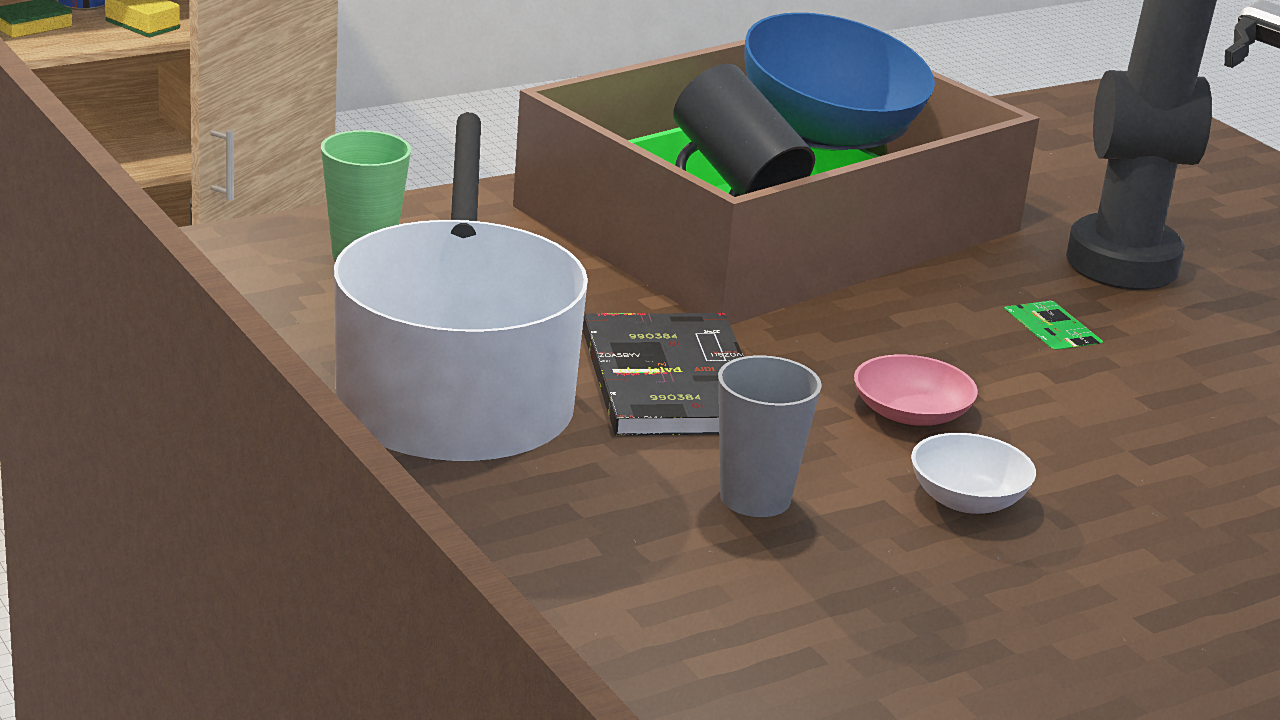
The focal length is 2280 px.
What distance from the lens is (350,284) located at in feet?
6.044

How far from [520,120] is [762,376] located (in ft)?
1.704

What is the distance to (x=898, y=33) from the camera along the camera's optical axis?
17.994ft

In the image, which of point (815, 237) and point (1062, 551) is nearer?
point (1062, 551)

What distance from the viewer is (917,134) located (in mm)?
2307

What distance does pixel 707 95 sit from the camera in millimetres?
2037

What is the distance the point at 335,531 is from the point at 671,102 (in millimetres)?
947

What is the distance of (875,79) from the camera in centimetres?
225.2

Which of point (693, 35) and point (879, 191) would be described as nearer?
point (879, 191)

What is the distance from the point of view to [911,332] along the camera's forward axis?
6.664 ft

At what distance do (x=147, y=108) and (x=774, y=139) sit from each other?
1.837 metres

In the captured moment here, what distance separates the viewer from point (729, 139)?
2016 millimetres

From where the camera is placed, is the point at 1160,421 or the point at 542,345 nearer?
the point at 542,345

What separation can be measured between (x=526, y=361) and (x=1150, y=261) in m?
0.689

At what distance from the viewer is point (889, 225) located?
6.912ft

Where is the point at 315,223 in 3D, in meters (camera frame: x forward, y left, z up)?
(2.132, 0.303, 0.128)

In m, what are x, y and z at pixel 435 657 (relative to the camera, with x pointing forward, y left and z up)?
(1.327, 0.119, -0.173)
